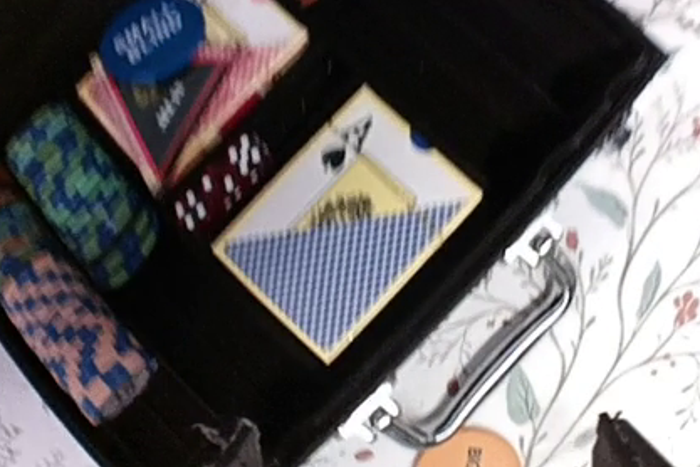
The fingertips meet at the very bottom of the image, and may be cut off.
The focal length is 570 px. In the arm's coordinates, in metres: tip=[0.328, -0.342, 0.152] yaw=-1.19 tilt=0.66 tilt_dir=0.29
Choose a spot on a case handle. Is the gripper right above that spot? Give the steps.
Case handle: at (381, 412)
Where the gripper would land: (407, 364)
Gap right in the picture ≈ -0.009 m
Gap up in the picture ≈ -0.020 m
Picture right, in the arm's axes = (cos(yaw), sin(yaw)) = (cos(-1.19), sin(-1.19)) = (0.372, -0.928)
Picture up, in the arm's axes = (-sin(yaw), cos(yaw)) = (0.928, 0.372)
Move = gap right · picture right + gap up · picture up = -0.009 · (0.372, -0.928) + (-0.020) · (0.928, 0.372) = (-0.022, 0.001) m
Target = tip + move = (0.328, -0.342) + (-0.022, 0.001) = (0.306, -0.341) m
Length of the move = √((-0.022)² + 0.001²) = 0.022 m
Lined up (within 0.02 m)? 0.022 ≥ 0.02, so no
